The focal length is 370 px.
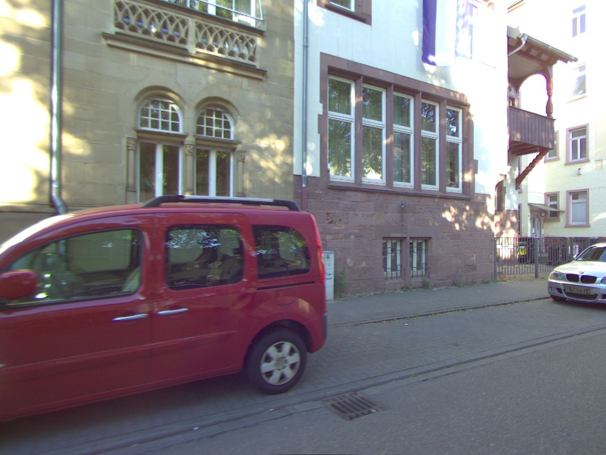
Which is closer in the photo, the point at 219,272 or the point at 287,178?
the point at 219,272

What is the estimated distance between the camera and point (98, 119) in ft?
21.2

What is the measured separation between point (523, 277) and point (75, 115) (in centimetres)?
1253

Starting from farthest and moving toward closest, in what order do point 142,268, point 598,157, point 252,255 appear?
point 598,157, point 252,255, point 142,268

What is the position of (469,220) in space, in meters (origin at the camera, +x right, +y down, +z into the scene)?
(4.85, -0.18, 10.67)

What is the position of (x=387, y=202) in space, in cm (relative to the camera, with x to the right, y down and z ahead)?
(212, -60, 922)

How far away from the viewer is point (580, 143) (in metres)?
23.0

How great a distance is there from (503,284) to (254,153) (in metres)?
7.83

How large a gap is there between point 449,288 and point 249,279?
738 centimetres

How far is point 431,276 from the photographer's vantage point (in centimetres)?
999

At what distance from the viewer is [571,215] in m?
23.9

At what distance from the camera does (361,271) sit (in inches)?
349

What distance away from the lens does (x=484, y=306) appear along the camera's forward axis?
799cm

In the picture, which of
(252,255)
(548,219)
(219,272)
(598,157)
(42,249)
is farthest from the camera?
(548,219)

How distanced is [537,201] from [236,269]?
90.1ft

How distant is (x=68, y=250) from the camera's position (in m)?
2.96

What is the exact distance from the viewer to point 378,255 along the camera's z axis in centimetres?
909

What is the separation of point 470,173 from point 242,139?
22.7 feet

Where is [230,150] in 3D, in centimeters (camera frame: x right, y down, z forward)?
(-146, -149, 763)

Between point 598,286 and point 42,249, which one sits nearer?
point 42,249

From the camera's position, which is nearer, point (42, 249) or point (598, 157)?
point (42, 249)

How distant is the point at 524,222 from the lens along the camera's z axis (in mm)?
24493

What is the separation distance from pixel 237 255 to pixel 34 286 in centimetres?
152
